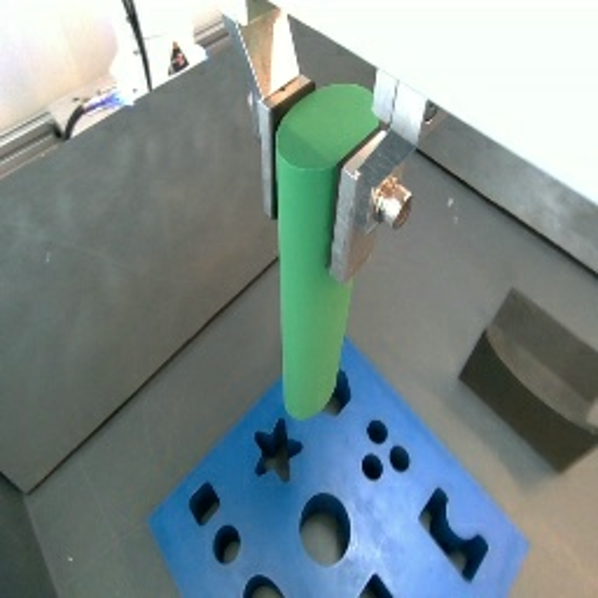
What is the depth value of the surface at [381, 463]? Depth: 13.2 inches.
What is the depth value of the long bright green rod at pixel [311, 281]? Depth: 6.0 inches.
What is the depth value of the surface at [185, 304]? Depth: 17.6 inches.
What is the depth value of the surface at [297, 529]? Depth: 12.2 inches.
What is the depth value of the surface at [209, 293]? Depth: 18.2 inches.
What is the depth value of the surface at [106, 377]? Depth: 15.9 inches.
